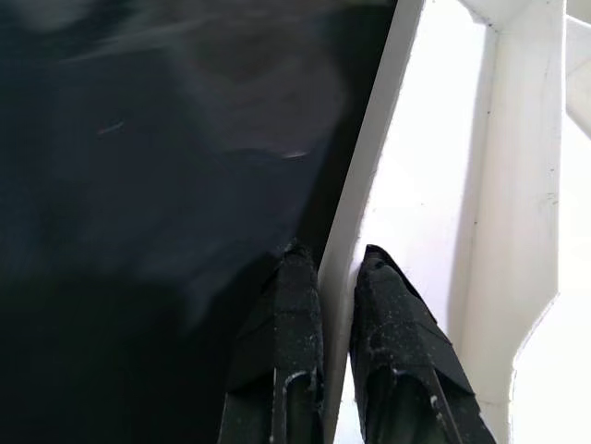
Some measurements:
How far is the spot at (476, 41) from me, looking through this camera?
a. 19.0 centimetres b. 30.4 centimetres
a
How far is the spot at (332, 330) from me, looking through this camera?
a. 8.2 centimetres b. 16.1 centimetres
a
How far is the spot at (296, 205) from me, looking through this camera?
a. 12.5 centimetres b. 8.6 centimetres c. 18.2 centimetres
a
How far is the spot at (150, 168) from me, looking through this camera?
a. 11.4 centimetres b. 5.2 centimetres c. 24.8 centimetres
a
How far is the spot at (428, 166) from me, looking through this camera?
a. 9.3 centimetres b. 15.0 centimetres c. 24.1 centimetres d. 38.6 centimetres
b
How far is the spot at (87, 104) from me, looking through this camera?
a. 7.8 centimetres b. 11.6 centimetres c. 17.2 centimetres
b
